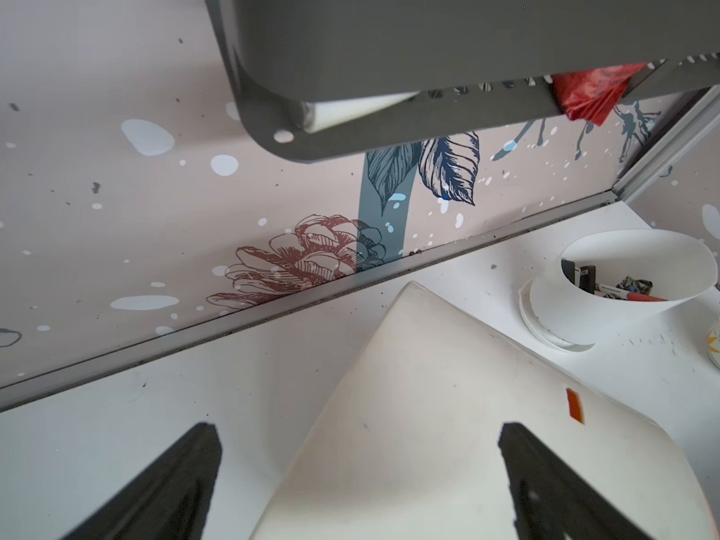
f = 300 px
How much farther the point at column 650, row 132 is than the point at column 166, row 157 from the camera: thirty-six centimetres.
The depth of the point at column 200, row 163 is twenty-seven centimetres.
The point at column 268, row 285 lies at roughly forty-four centimetres from the camera.
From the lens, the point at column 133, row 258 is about thirty-two centimetres away.
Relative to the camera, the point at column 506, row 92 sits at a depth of fourteen centimetres.
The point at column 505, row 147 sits forty-six centimetres from the camera.
